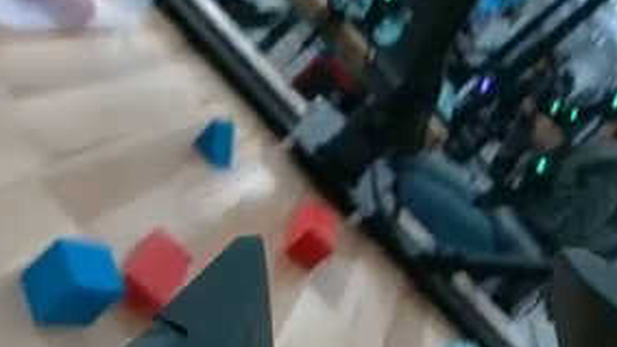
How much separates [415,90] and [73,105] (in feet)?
1.178

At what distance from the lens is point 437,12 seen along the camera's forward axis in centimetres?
67.8

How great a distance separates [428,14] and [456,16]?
0.029 meters

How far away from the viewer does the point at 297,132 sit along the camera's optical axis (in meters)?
0.772

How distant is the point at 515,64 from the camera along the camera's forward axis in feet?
3.392

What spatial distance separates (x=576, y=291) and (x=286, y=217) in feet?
1.844

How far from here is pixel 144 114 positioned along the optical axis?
0.579 meters

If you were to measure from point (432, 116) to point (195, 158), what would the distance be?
29.5cm

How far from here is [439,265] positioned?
2.600 ft

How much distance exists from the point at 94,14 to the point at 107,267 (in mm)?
327

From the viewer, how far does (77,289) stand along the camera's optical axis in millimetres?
341

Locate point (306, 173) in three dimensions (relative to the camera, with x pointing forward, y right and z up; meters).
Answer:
(0.770, 0.000, 0.000)

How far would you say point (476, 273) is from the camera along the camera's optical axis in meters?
0.770

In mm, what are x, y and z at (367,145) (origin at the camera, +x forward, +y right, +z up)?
(775, 66, 31)

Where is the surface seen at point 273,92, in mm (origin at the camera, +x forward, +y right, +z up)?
(833, -38, 94)

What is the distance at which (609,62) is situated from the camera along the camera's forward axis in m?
3.463

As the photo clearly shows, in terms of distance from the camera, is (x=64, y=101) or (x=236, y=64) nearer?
(x=64, y=101)

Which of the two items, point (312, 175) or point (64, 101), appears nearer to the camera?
point (64, 101)

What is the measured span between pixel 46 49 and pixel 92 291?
253mm

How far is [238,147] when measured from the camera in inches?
26.62
